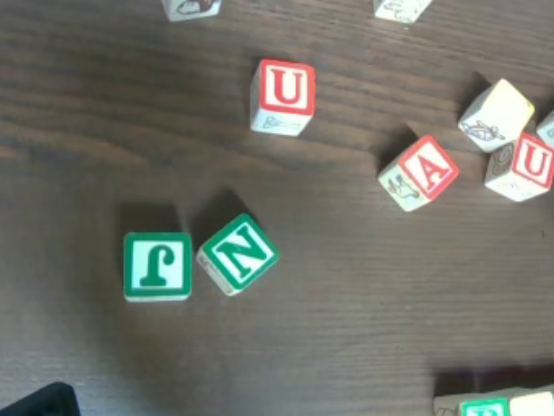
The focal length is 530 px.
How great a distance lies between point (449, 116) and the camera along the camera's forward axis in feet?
1.143

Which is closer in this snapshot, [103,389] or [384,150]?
[103,389]

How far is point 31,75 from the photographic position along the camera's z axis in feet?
0.961

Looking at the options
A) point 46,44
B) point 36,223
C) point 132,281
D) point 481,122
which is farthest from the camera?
point 481,122

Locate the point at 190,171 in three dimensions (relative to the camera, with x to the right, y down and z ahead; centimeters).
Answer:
(-4.7, -2.0, 30.0)

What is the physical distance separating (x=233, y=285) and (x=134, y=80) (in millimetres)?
130

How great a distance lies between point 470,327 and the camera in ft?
1.036

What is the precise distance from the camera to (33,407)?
0.282 feet

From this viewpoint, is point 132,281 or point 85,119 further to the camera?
point 85,119

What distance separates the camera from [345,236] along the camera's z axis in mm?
311

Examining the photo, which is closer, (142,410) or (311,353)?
(142,410)

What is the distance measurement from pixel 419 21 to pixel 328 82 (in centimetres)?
8.7

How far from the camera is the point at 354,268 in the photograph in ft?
1.010

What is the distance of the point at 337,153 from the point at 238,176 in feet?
0.207

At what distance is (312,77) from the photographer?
0.972ft

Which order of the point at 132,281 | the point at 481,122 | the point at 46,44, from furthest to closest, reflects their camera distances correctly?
the point at 481,122 → the point at 46,44 → the point at 132,281

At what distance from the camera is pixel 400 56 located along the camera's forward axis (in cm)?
35.0

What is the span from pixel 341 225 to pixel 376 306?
0.171ft

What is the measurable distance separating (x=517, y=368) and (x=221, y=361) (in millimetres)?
186

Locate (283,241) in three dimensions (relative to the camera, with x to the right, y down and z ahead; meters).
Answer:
(0.004, 0.019, 0.302)

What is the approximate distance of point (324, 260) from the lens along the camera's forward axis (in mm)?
305

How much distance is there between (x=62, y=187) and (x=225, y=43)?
0.409ft

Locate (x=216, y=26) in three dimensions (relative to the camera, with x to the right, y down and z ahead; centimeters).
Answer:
(-3.5, -10.8, 32.4)
